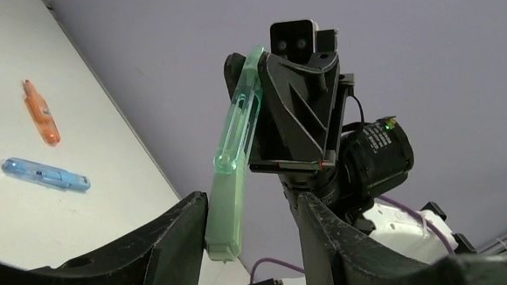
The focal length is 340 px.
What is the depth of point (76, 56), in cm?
72.1
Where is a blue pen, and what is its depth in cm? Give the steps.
Position in the image: (27, 170)
Edges: (3, 164), (90, 185)
Span in the image = sqrt((90 - 3)^2 + (185 - 164)^2) = 89 px
True span: about 11.2 cm
Distance = focal length * true span / span in the image = 340 * 11.2 / 89 = 42.8 cm
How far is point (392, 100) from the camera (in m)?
0.725
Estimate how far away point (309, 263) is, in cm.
11.8
